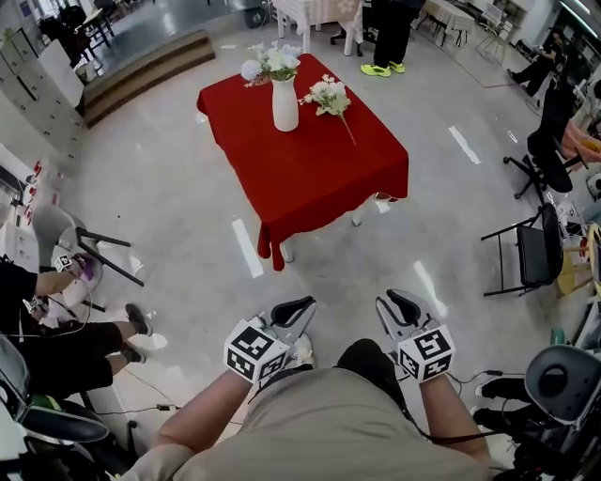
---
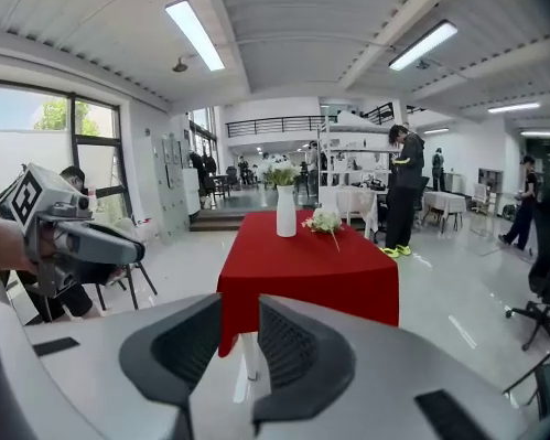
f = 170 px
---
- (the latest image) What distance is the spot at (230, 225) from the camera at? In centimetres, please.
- About 319 centimeters.
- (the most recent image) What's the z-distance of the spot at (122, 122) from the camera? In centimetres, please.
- Roughly 186 centimeters.
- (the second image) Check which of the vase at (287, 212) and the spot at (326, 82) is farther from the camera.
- Probably the spot at (326, 82).
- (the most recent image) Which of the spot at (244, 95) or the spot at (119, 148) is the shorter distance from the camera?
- The spot at (119, 148) is closest.
